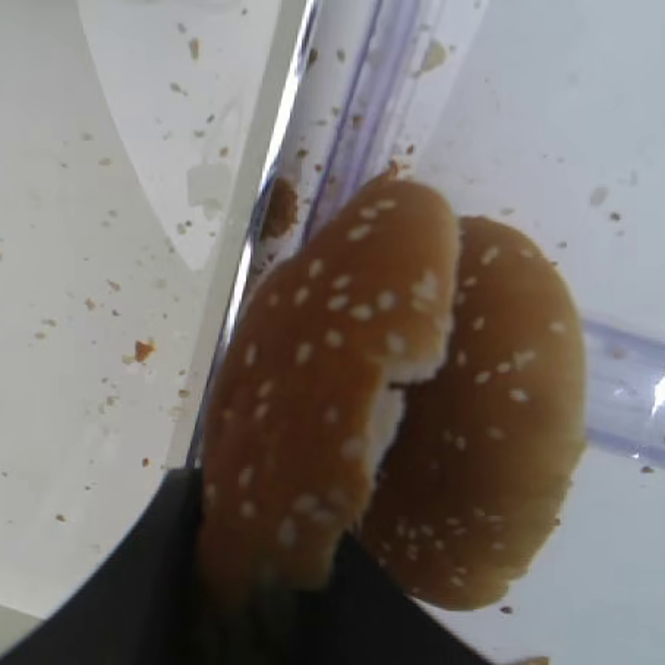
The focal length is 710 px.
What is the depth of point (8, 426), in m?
0.237
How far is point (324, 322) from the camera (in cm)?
8.4
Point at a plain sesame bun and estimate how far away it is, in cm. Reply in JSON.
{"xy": [475, 479], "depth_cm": 13.1}
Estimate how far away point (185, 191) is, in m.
0.198
